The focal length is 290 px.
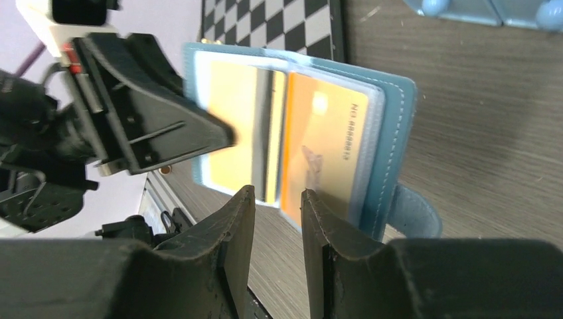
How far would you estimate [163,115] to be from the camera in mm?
195

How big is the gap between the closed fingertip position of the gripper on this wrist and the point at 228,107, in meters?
0.07

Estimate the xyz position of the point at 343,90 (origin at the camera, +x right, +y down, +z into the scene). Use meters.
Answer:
(0.025, -0.029, 0.119)

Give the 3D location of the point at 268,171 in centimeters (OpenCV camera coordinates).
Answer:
(-0.9, 0.7, 17.8)

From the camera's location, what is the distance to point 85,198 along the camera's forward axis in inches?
26.31

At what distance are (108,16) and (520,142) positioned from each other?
323mm

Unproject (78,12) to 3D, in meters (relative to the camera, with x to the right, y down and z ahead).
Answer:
(-0.148, -0.107, 0.205)

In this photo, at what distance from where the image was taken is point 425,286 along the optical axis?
0.03m

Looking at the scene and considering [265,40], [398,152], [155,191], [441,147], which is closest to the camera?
[398,152]

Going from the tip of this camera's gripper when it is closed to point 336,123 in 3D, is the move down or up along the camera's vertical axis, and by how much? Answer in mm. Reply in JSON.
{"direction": "up", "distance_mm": 33}

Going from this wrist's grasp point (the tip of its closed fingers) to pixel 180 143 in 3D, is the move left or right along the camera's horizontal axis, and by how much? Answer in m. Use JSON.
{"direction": "left", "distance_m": 0.068}

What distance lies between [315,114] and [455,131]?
0.16 metres

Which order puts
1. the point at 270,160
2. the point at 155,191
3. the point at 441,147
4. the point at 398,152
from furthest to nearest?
the point at 155,191
the point at 441,147
the point at 270,160
the point at 398,152

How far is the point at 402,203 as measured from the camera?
0.391ft

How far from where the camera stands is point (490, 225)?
207mm

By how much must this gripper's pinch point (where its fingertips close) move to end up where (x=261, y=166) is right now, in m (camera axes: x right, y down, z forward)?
(-0.011, -0.013, 0.030)

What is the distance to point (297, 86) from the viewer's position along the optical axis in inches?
5.59

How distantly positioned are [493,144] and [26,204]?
0.40m

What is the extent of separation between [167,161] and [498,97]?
24.6 centimetres

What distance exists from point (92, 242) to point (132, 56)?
8.57 inches

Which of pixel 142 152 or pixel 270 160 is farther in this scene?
pixel 142 152

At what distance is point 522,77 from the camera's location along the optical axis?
0.662ft

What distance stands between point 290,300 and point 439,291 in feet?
1.14

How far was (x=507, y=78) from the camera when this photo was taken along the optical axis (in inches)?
8.19

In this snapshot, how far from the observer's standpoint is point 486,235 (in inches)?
8.19

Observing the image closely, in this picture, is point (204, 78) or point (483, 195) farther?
point (483, 195)

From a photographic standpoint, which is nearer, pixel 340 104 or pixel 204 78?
pixel 340 104
